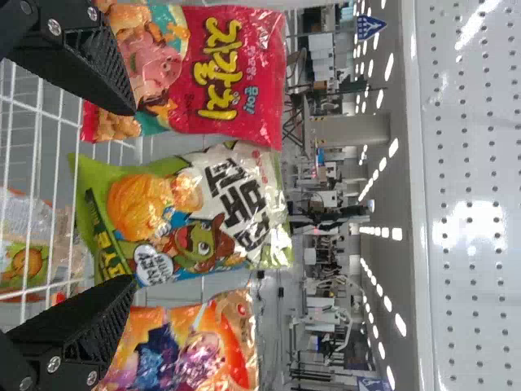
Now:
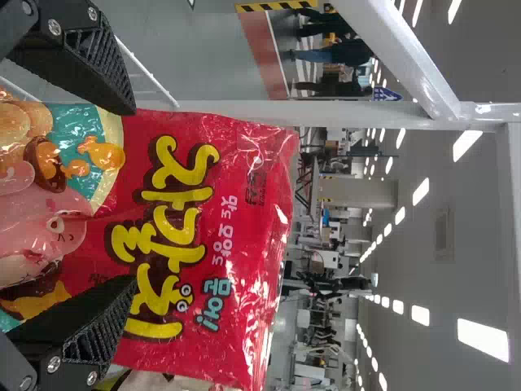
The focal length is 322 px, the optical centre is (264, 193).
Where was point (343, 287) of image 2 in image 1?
[343, 215]
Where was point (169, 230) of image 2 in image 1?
[223, 63]
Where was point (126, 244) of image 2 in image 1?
[202, 74]
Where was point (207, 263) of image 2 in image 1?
[244, 79]
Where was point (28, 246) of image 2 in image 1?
[155, 76]
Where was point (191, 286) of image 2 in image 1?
[238, 91]
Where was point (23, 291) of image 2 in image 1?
[153, 103]
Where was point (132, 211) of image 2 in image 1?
[201, 57]
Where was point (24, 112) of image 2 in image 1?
[138, 8]
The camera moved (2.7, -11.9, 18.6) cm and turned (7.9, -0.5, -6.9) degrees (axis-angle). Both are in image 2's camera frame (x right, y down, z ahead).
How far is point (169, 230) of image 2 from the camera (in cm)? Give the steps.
In image 1: (223, 63)
Lens distortion: small
Corrected for the turn = (223, 63) rotated by (-7.9, 0.5, 6.9) degrees = (240, 109)
Parallax in y = 109 − 230 = -121 px
Pixels from centre = 109 − 193 = -84 px
Depth = (focal length × move down − pixels from centre × move ahead) ÷ parallax = (322 × (-11.9) − (-84) × 18.6) ÷ (-121) = (-3831.8 − (-1562.4)) ÷ (-121) = -2269.4 ÷ (-121) = 18.8 cm
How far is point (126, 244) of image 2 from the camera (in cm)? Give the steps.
In image 1: (202, 74)
Lens distortion: small
Corrected for the turn = (202, 74) rotated by (-7.9, 0.5, 6.9) degrees = (219, 116)
Parallax in y = 116 − 244 = -128 px
Pixels from centre = 116 − 193 = -77 px
Depth = (focal length × move down − pixels from centre × move ahead) ÷ parallax = (322 × (-11.9) − (-77) × 18.6) ÷ (-128) = (-3831.8 − (-1432.2)) ÷ (-128) = -2399.6 ÷ (-128) = 18.7 cm
